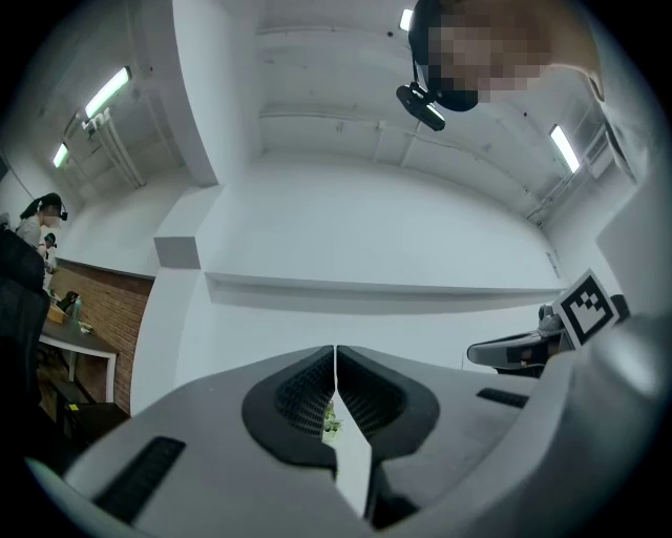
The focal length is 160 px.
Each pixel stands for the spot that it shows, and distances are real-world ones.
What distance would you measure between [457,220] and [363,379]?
1.871m

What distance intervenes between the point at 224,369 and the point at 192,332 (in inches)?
11.15

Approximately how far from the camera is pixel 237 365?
760 millimetres

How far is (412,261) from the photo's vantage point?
103.1cm

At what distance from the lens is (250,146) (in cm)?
129.9

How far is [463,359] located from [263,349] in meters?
1.368

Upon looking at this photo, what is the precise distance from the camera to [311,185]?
1.315 m

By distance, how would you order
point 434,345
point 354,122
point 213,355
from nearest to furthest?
point 213,355 → point 434,345 → point 354,122

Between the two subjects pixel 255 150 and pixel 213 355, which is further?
pixel 255 150

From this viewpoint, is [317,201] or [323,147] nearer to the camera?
[317,201]

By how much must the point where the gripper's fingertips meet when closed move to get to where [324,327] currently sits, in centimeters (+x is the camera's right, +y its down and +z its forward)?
(-6.7, 30.1, 81.3)

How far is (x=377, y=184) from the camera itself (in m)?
1.443

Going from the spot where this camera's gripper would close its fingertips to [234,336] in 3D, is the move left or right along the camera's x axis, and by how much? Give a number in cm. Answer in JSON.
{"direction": "left", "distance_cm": 61.6}

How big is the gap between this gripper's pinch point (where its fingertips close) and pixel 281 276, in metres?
0.829

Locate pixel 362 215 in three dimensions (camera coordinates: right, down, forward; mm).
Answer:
(217, -408, 1185)

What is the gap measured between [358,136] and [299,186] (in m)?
0.985

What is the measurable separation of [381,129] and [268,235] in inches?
63.42

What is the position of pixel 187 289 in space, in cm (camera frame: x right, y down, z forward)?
(-87.5, 12.5, 74.1)

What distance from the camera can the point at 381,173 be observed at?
5.127 ft

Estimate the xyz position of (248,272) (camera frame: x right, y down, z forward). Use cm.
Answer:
(-50.7, 2.4, 86.7)

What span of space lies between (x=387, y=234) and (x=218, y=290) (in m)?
1.263

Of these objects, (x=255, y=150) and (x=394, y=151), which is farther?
(x=394, y=151)

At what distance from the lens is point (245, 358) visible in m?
0.783

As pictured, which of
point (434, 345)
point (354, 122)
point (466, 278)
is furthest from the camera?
point (354, 122)

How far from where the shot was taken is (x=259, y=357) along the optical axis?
0.799m

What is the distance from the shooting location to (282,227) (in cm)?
105.0

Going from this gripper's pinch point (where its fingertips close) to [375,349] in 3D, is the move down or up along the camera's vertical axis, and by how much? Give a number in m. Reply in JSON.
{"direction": "down", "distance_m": 0.437}
